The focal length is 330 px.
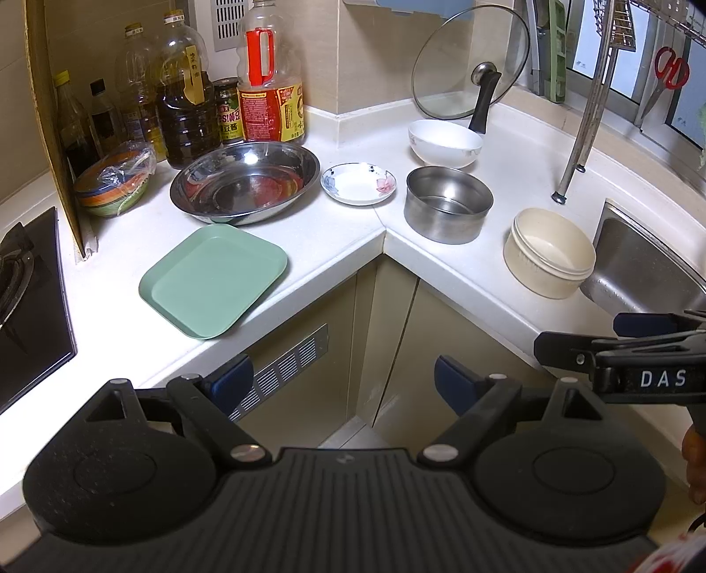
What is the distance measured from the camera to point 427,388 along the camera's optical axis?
567mm

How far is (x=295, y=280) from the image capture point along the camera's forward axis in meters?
0.342

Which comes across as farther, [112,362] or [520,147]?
[520,147]

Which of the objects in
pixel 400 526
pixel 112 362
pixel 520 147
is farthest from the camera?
pixel 520 147

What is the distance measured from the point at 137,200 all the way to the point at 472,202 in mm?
512

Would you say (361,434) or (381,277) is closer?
(381,277)

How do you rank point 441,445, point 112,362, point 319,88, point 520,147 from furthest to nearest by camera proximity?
point 520,147 → point 319,88 → point 112,362 → point 441,445

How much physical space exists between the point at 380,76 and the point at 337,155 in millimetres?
189

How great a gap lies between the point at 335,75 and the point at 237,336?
1.465 feet

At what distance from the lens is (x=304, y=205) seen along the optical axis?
17.17 inches

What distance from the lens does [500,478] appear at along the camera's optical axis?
0.157 feet

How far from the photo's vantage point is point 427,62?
59.2 cm

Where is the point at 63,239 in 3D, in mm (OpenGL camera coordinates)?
(-467, 66, -395)

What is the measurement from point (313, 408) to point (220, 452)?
645mm

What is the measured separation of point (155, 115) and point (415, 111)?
0.539 m

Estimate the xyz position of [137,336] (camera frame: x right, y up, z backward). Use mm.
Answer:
(-213, -60, -288)

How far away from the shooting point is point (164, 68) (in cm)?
38.8

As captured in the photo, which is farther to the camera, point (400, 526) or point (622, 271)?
point (622, 271)

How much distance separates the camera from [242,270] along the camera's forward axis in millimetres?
345

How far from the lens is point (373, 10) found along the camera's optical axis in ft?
1.389

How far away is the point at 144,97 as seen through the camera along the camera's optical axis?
45.2 cm

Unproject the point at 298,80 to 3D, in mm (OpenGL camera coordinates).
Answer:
(-76, 335, -481)

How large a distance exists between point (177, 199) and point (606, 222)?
2.633ft
